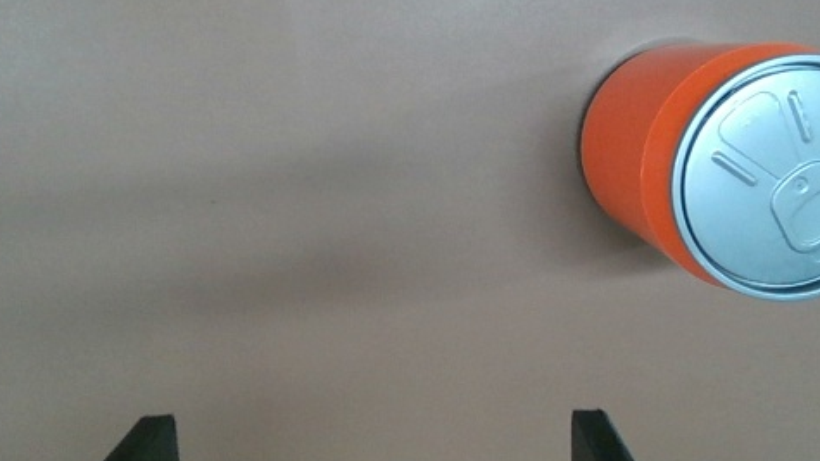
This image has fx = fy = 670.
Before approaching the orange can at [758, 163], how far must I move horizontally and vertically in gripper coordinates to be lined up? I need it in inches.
right: 9.2 in, up: 1.5 in
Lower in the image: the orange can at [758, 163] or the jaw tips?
the jaw tips
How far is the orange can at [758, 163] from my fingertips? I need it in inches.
14.2 in
